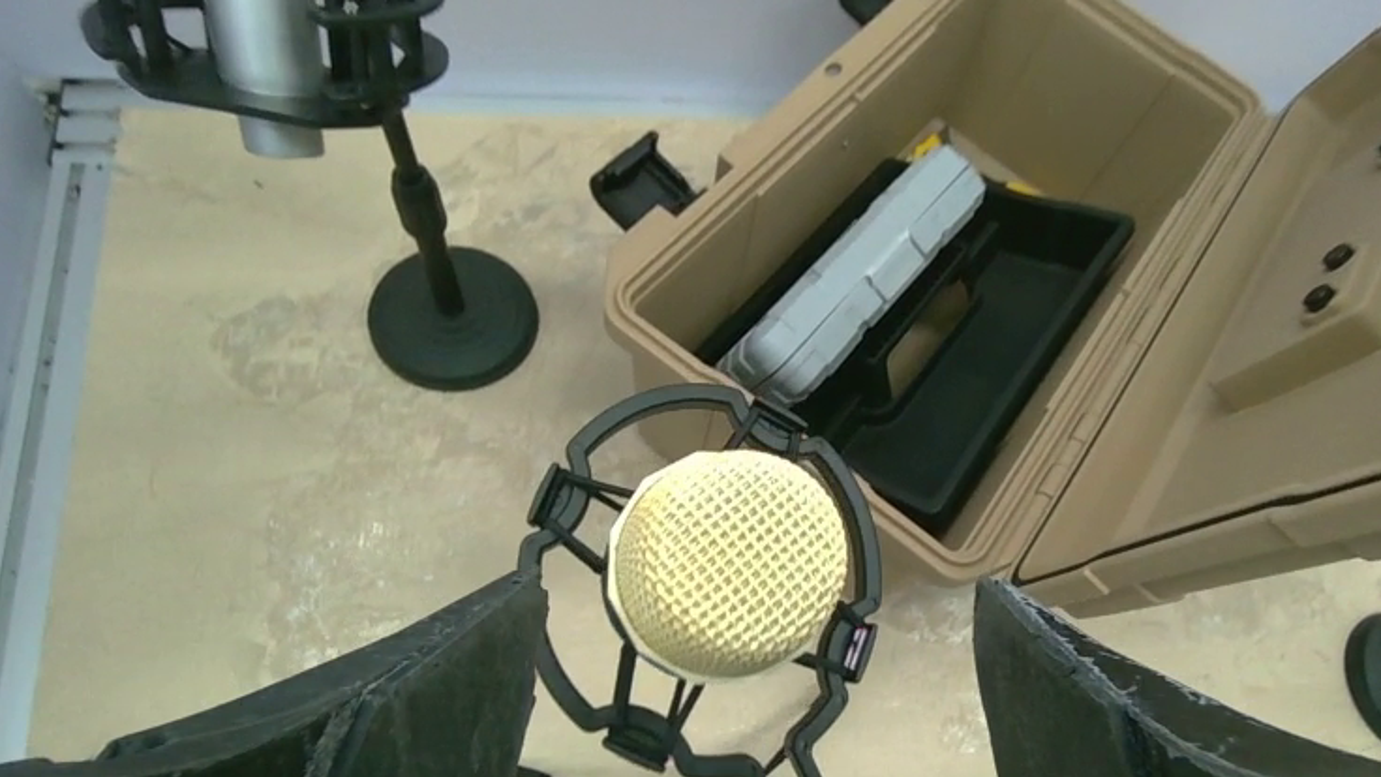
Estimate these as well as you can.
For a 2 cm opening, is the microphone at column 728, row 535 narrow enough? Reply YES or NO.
NO
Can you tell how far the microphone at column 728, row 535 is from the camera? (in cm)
14.8
